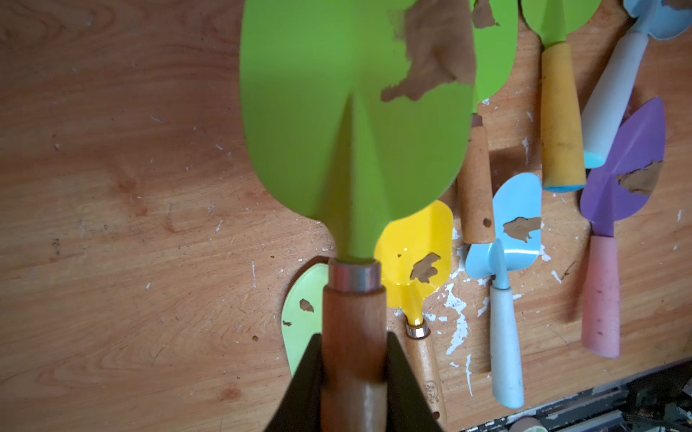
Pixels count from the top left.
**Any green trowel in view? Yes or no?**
yes

